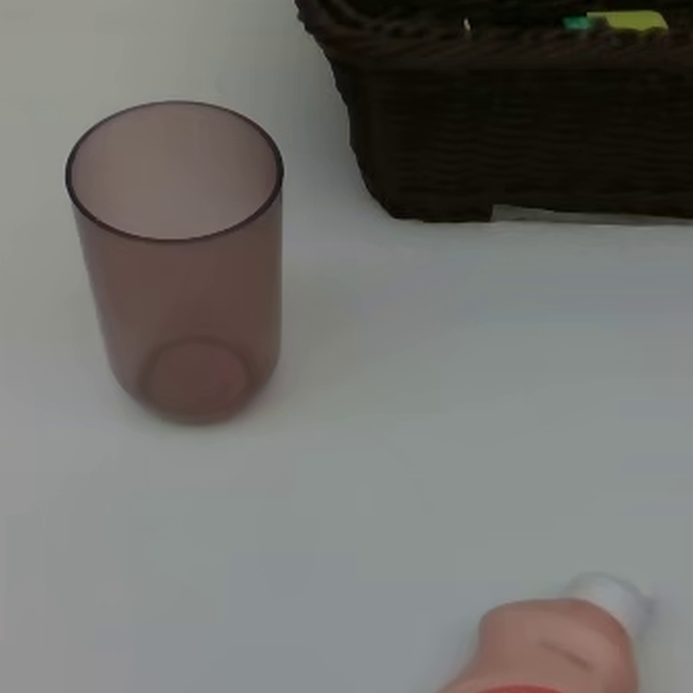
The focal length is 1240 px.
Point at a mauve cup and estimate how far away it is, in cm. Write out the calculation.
Pixel: (174, 180)
Endpoints: (174, 103), (174, 420)
Size in pixels = 420 - 103 = 317 px
True size: about 11.2 cm
Depth = focal length * true size / size in pixels = 1240 * 11.2 / 317 = 43.8 cm
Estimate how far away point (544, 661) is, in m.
0.380
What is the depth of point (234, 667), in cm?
40.9
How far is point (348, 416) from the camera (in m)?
0.472
